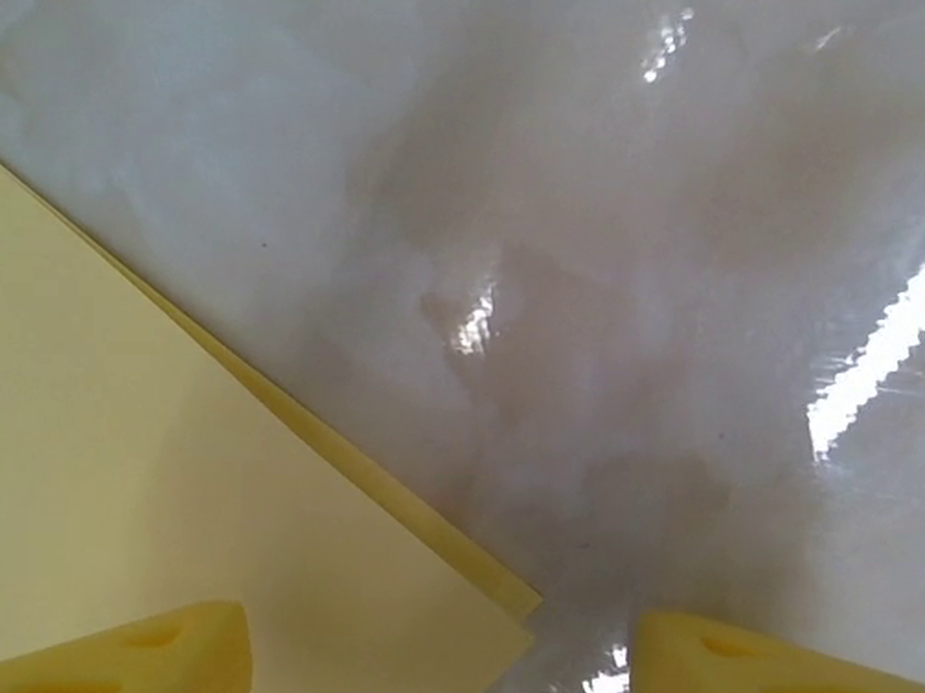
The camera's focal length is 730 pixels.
the paper @ (70, 477) L-R distance from jaws: Left 5.5 centimeters.
forward reach from the fingertips to the paper @ (70, 477): 1.9 centimeters.
Vertical TCP aim correction toward the paper @ (70, 477) (wrist cam): Up.
